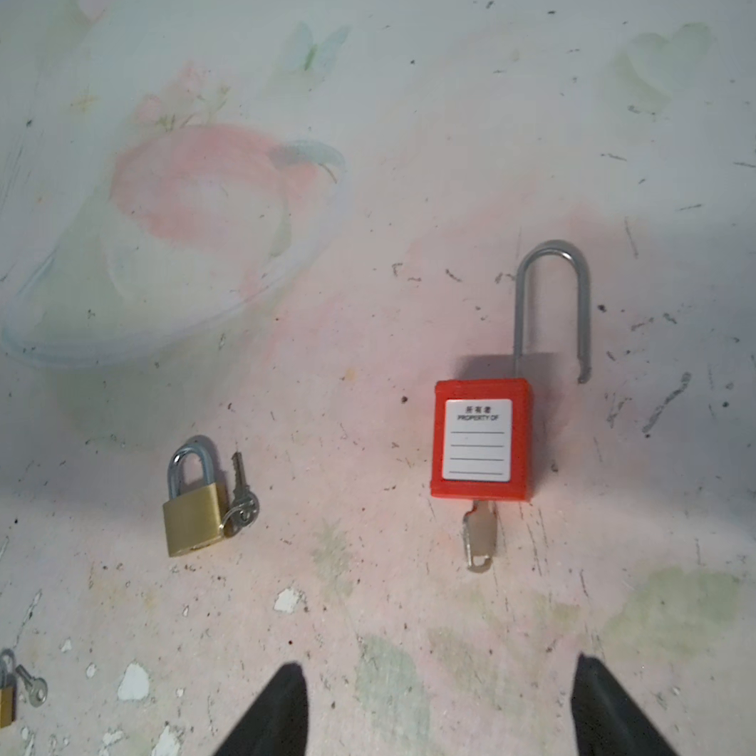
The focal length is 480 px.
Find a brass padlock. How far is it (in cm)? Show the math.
Position in the image: (196, 508)
Endpoints: (187, 441), (199, 547)
Span in pixels = sqrt((199 - 187)**2 + (547 - 441)**2) = 107 px
Physical span ~ 5.4 cm
Depth = focal length * physical span / span in pixels = 480 * 5.4 / 107 = 24.2 cm
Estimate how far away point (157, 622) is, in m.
0.253
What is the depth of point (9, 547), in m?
0.300
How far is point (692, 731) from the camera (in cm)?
17.0
